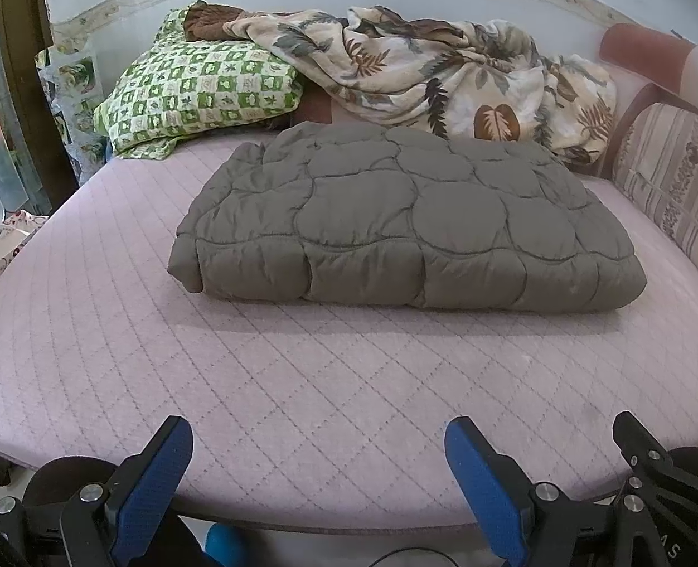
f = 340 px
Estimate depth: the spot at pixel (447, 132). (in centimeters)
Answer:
71.0 cm
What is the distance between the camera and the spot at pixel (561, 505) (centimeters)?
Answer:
5.9 cm
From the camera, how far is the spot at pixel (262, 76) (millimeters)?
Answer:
601 mm
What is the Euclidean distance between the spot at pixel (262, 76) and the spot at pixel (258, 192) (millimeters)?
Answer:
434 mm
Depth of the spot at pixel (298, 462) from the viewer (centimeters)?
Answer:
22.6 cm
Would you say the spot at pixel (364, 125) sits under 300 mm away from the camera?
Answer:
No
